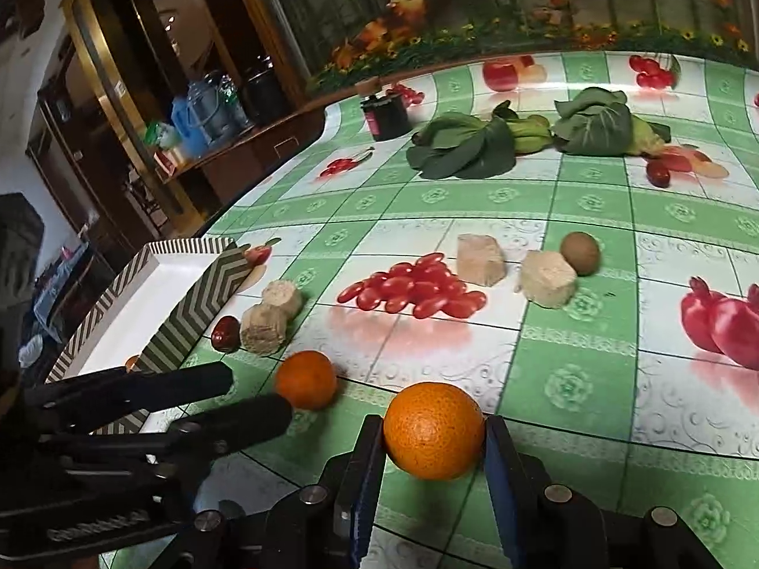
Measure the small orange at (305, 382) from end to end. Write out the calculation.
True size ≈ 2.8 cm
Opposite edges: (305, 350), (305, 408)
Size in the image = 408 - 350 = 58 px
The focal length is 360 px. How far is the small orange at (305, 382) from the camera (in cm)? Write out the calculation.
Depth = focal length · true size / size in the image = 360 · 2.8 / 58 = 17.4 cm
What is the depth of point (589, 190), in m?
0.24
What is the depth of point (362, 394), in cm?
17.5
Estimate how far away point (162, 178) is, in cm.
149.2
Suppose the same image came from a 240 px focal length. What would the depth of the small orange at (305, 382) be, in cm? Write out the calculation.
Depth = focal length · true size / size in the image = 240 · 2.8 / 58 = 11.6 cm
